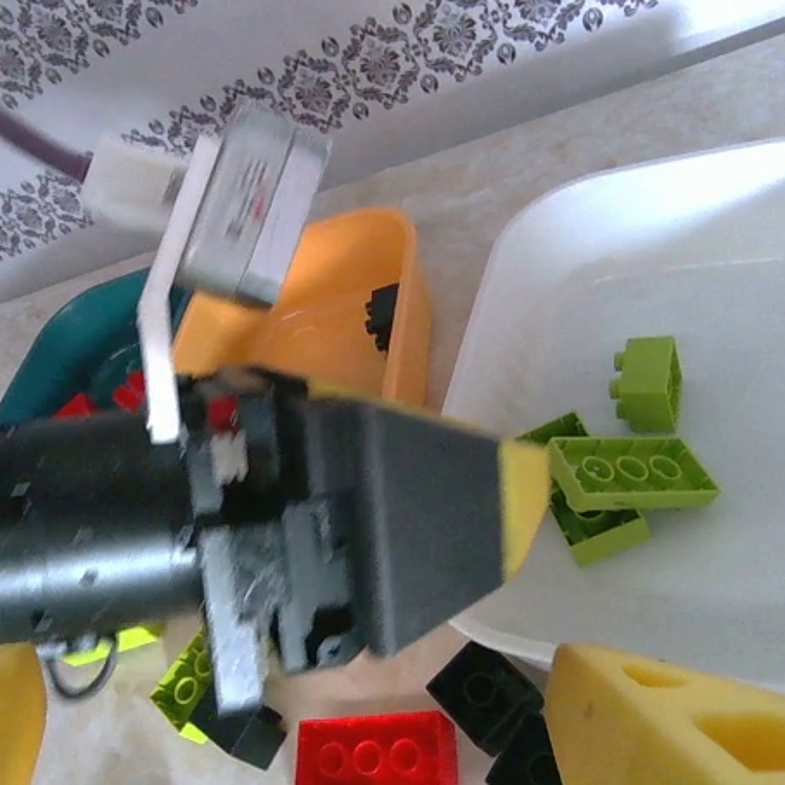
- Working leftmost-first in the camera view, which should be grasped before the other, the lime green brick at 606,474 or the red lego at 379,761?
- The red lego
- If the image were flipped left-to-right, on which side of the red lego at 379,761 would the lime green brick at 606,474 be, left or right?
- Left
